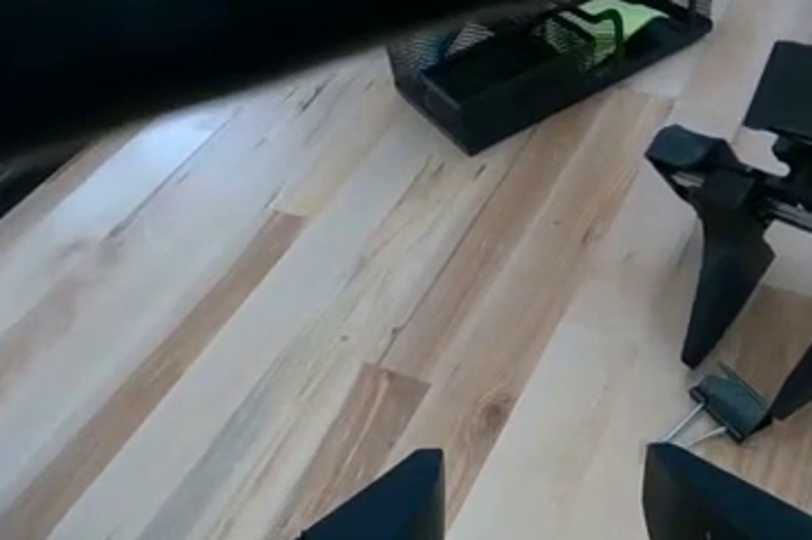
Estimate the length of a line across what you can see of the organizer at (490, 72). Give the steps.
Physical size: about 22.4 cm
Edges: (409, 102), (711, 23)
Apparent size = sqrt((711 - 409)^2 + (102 - 23)^2) = 312 px
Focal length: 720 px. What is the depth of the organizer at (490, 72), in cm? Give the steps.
Distance from the camera = focal length * physical size / apparent size = 720 * 22.4 / 312 = 51.7 cm
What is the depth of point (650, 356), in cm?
35.3
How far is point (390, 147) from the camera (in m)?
0.487
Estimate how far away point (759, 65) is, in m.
0.485
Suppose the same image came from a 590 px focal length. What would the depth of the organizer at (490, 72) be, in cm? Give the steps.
Distance from the camera = focal length * physical size / apparent size = 590 * 22.4 / 312 = 42.4 cm
